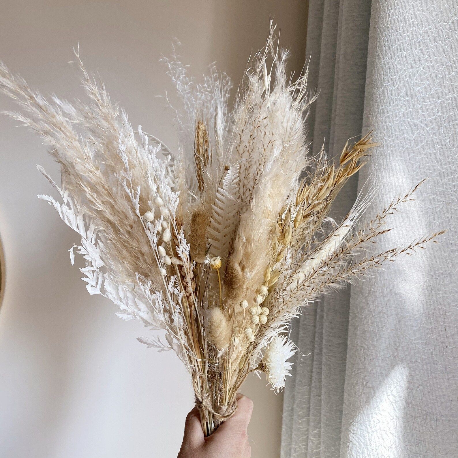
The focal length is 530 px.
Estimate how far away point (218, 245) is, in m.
0.548
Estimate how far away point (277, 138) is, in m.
0.527
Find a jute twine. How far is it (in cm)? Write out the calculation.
Position in the image: (219, 411)
Edges: (195, 400), (233, 414)
Apparent span = √((233 − 195)² + (414 − 400)²) = 40 px
Actual span ≈ 4.4 cm
Depth = focal length × actual span / apparent span = 530 × 4.4 / 40 = 58.3 cm
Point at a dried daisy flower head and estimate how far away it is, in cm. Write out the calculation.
Position in the image: (277, 361)
Edges: (274, 389), (281, 335)
Apparent span = √((281 − 274)² + (389 − 335)²) = 54 px
Actual span ≈ 5.8 cm
Depth = focal length × actual span / apparent span = 530 × 5.8 / 54 = 56.9 cm
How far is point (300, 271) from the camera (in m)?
0.545
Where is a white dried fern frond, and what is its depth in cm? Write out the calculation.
Position in the image: (224, 215)
Edges: (223, 269), (234, 164)
Apparent span = √((234 − 223)² + (269 − 164)²) = 106 px
Actual span ≈ 10.8 cm
Depth = focal length × actual span / apparent span = 530 × 10.8 / 106 = 54.0 cm
